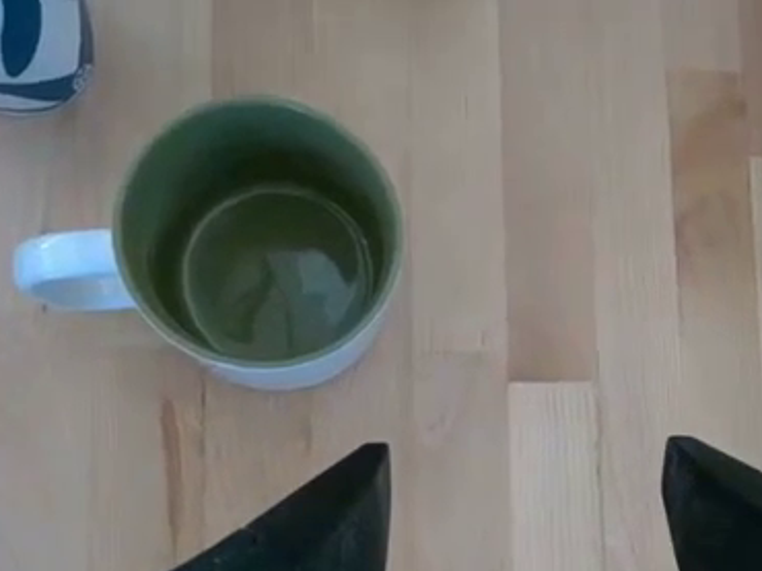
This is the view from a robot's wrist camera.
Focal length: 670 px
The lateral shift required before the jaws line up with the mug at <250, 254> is 10.8 centimeters to the left.
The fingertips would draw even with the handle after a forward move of 12.1 centimeters.
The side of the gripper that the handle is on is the left.
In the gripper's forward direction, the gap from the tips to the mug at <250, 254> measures 20.7 centimeters.
